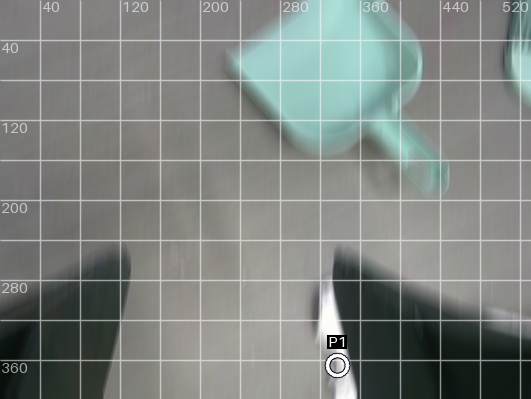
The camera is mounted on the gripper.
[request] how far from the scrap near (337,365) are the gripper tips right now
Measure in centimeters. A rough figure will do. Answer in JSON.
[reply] {"answer_cm": 24}
